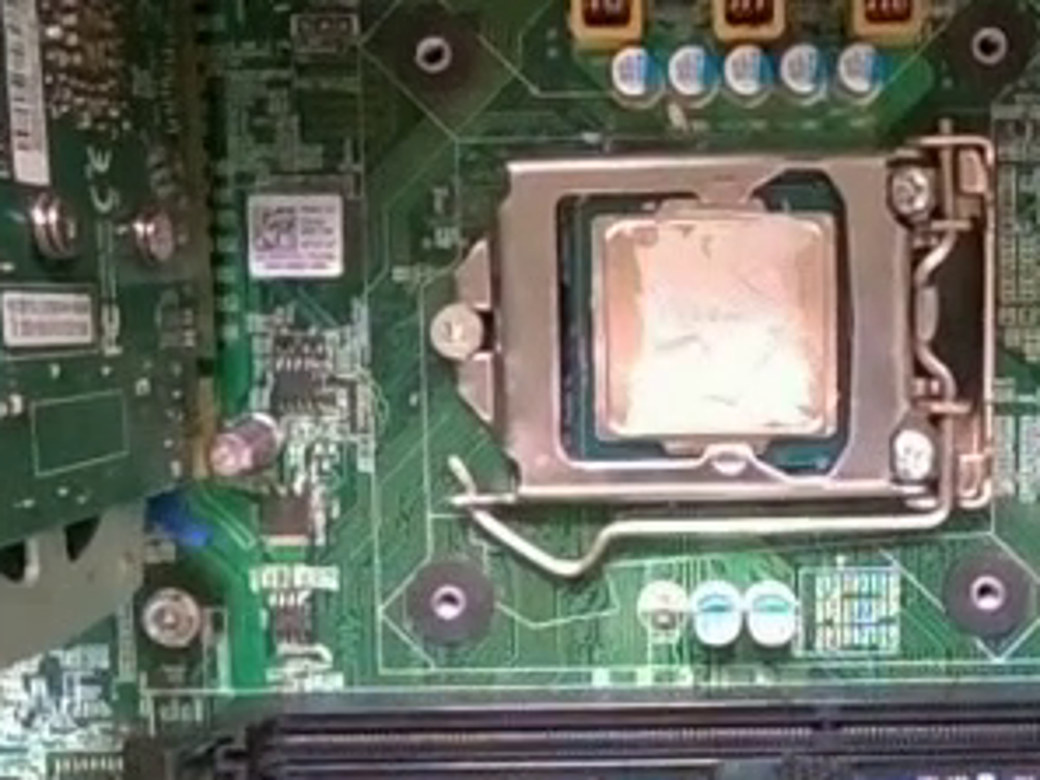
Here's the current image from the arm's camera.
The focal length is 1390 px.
To centre the processor socket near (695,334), which direction would be productive to pan, left or right? Answer: right
For someone standing behind the camera and looking the same way, is the processor socket to their left or right? Answer: right
